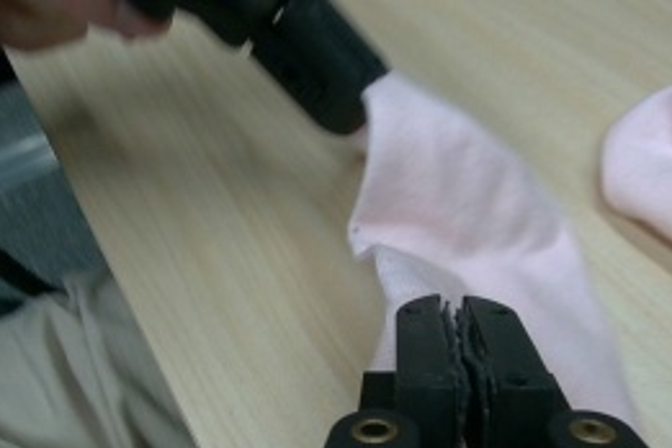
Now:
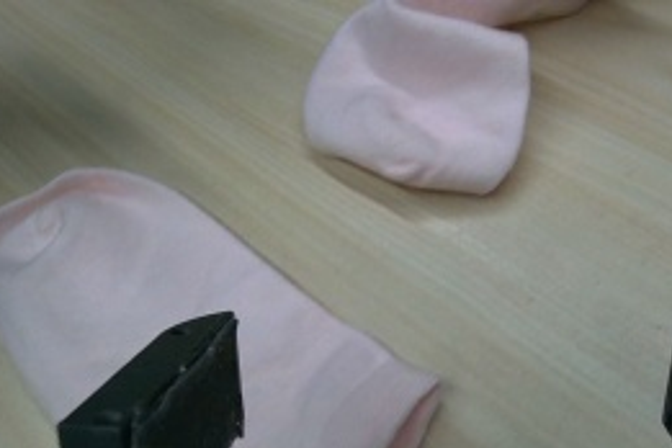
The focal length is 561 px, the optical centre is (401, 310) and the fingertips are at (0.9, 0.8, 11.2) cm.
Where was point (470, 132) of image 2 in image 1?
out of view
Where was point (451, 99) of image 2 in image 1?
out of view
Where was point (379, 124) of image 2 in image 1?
out of view
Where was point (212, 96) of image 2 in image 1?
[488, 120]
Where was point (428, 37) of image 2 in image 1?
out of view
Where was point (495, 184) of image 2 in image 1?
out of view
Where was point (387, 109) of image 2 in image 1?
out of view
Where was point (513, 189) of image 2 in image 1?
out of view
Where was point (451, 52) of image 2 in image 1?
out of view
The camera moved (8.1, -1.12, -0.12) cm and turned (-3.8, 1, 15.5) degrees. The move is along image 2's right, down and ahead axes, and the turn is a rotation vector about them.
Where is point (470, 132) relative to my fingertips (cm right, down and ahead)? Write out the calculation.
Same point in image 1: out of view, so can't triangulate
Depth ≈ 16.8 cm
Right of the camera = (x - centre x) × depth / focal length = (470 - 401) × 16.8 / 561 = 2.1 cm
Down from the camera = (y - centre y) × depth / focal length = (132 - 310) × 16.8 / 561 = -5.3 cm
Offset = (right, down, depth) - fingertips = (2.1, -5.3, 16.8) - (0.9, 0.8, 11.2) = (1.2, -6.1, 5.6) cm
Between the fingers? no
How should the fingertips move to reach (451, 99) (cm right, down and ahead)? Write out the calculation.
Same point in image 1: out of view, so can't triangulate
Depth ≈ 17.6 cm
Right of the camera = (x - centre x) × depth / focal length = (451 - 401) × 17.6 / 561 = 1.6 cm
Down from the camera = (y - centre y) × depth / focal length = (99 - 310) × 17.6 / 561 = -6.6 cm
Offset = (right, down, depth) - fingertips = (1.6, -6.6, 17.6) - (0.9, 0.8, 11.2) = (0.7, -7.4, 6.4) cm
Between the fingers? no
